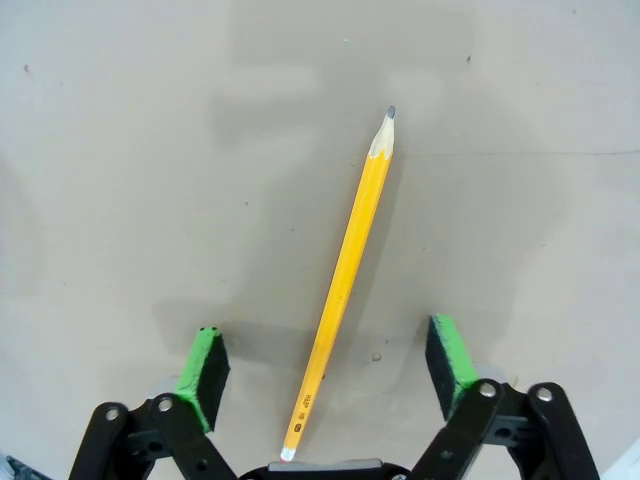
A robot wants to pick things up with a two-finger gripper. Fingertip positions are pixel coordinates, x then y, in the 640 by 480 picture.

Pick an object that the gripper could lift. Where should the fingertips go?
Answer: [[284, 348], [351, 359]]

